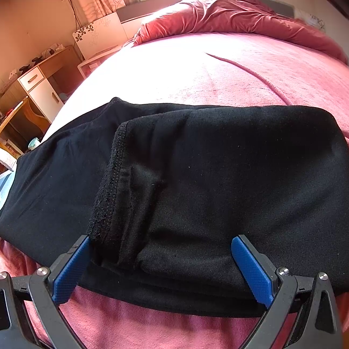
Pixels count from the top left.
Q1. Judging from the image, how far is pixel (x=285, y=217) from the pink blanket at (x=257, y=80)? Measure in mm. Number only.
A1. 253

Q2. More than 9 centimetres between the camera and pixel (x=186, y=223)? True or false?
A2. True.

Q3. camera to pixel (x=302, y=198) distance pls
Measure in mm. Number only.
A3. 103

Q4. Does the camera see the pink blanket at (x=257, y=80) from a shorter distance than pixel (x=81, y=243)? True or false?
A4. False.

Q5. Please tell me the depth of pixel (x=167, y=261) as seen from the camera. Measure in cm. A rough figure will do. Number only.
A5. 10

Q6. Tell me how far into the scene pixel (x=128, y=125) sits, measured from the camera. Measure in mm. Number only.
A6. 149

